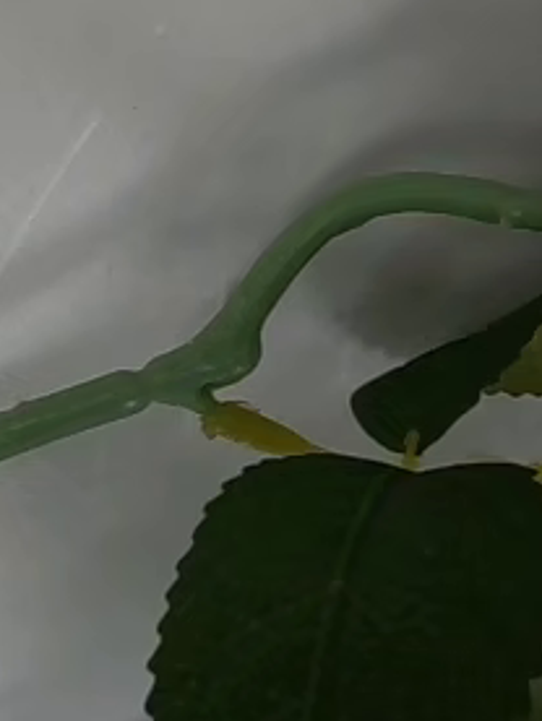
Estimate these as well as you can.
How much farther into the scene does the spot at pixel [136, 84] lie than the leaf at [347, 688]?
22 mm
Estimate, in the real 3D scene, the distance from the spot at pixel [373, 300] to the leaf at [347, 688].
57 mm
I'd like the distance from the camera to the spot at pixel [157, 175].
119 mm
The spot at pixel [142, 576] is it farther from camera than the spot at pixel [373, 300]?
yes
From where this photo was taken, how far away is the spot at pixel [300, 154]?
121 mm
